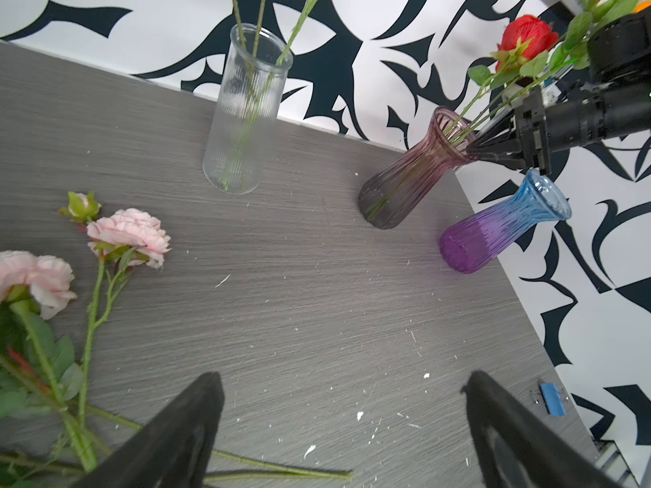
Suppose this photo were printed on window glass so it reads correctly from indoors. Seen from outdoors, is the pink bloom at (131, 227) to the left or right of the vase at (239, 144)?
right
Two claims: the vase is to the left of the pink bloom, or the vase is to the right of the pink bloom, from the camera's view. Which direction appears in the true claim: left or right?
right
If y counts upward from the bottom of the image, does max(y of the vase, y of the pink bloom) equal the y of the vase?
yes
